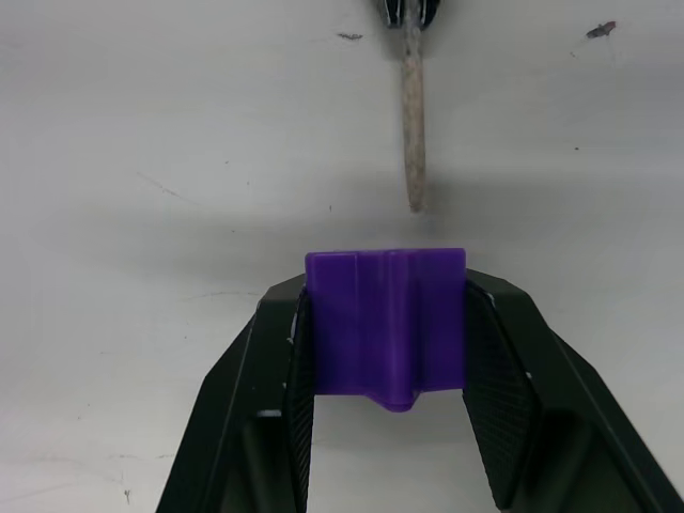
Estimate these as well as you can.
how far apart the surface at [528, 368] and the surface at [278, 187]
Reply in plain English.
Somewhere around 2.7 inches.

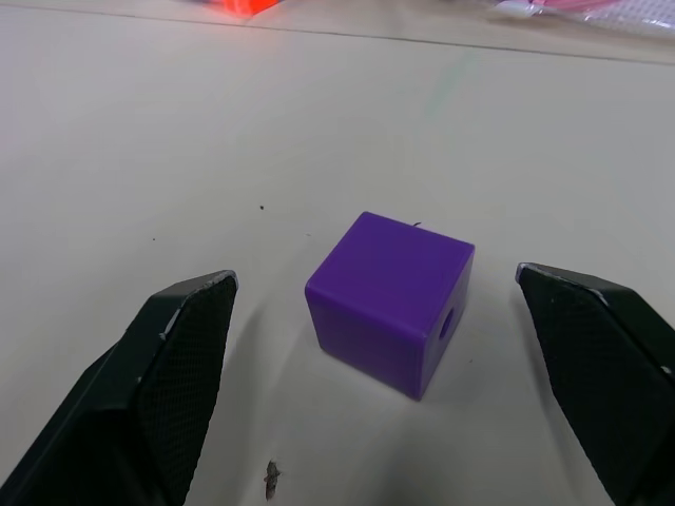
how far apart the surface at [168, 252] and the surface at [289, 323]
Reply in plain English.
Somewhere around 2.2 inches.

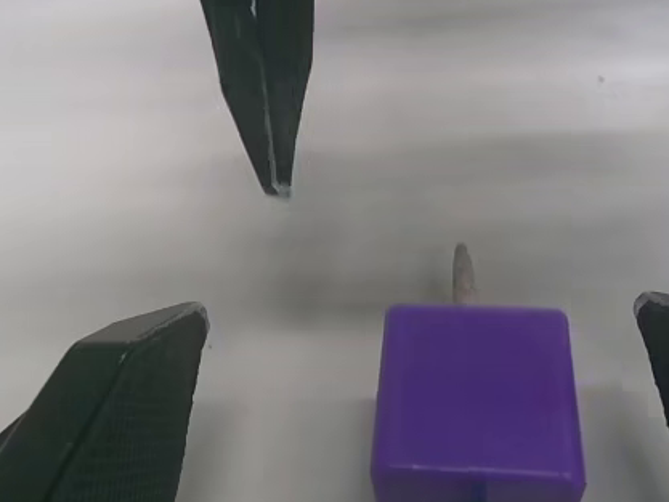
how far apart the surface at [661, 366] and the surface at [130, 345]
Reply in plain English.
Somewhere around 2.9 inches.

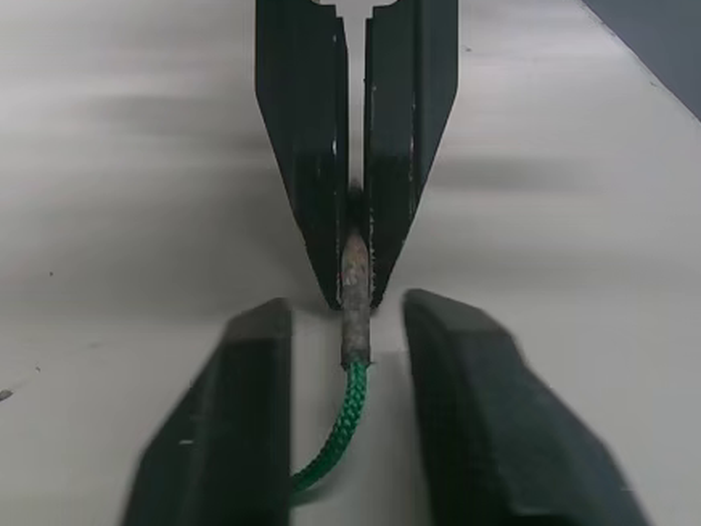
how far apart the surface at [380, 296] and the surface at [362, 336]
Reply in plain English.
Somewhere around 0.4 inches.

